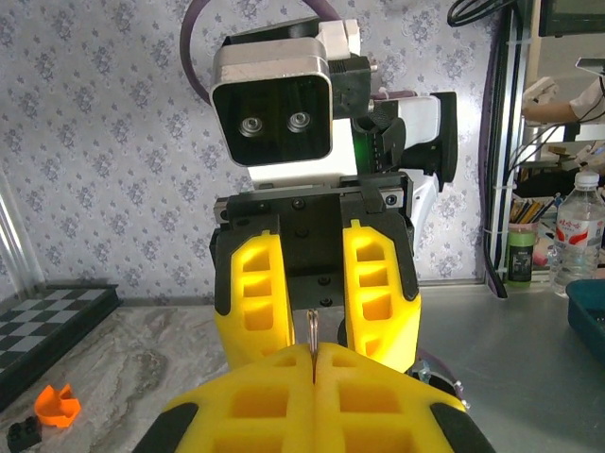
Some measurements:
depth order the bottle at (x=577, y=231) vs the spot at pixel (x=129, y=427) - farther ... the bottle at (x=577, y=231)
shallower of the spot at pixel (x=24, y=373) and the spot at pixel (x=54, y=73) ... the spot at pixel (x=24, y=373)
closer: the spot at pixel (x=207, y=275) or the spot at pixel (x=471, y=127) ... the spot at pixel (x=471, y=127)
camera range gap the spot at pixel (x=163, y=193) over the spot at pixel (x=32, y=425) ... 11.3 inches
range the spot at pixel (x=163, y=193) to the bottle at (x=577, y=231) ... 30.7 inches
